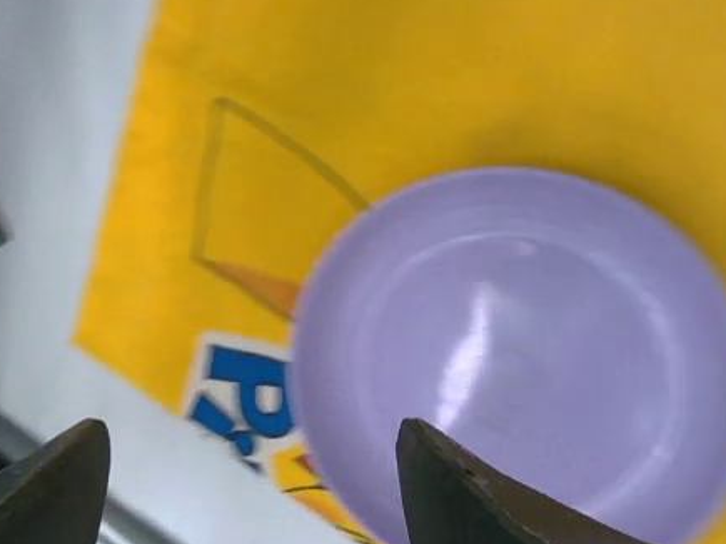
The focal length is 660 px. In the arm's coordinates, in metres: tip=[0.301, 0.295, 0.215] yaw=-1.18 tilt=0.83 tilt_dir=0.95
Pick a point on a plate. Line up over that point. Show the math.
Plate: at (519, 352)
Spot straight below the gripper: (457, 316)
Error right in the image: about 0.029 m
Error up in the image: about -0.015 m
Image right, in the arm's axes = (cos(yaw), sin(yaw)) = (cos(-1.18), sin(-1.18)) = (0.381, -0.925)
Image up, in the arm's axes = (-sin(yaw), cos(yaw)) = (0.925, 0.381)
Move = error right * image right + error up * image up = 0.029 * (0.381, -0.925) + (-0.015) * (0.925, 0.381) = (-0.003, -0.033) m
Goal = tip + move = (0.301, 0.295) + (-0.003, -0.033) = (0.298, 0.262) m
Distance to move = sqrt((-0.003)^2 + (-0.033)^2) = 0.033 m
Lined up to begin with (within 0.02 m)? 0.033 >= 0.02, so no
